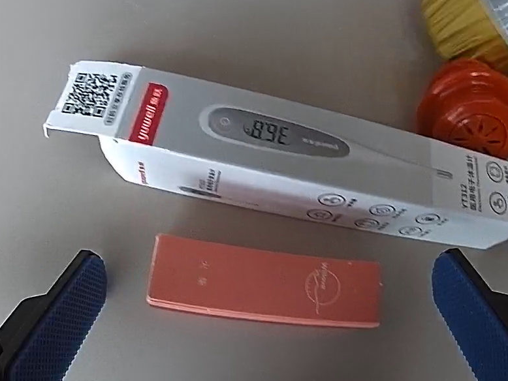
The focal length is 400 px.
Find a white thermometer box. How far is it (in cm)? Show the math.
Position in the image: (290, 158)
Edge pixels: (277, 214), (302, 104)
Apparent size = sqrt((302 - 277)^2 + (214 - 104)^2) = 113 px
Physical size: about 3.5 cm
Distance from the camera = focal length * physical size / apparent size = 400 * 3.5 / 113 = 12.4 cm
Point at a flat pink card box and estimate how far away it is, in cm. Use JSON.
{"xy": [265, 283], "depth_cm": 10.3}
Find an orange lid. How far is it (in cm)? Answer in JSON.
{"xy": [469, 109], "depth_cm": 12.9}
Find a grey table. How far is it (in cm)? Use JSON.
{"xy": [9, 63], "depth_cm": 13.8}
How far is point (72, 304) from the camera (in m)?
0.09
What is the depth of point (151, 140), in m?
0.11
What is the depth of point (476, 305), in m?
0.08
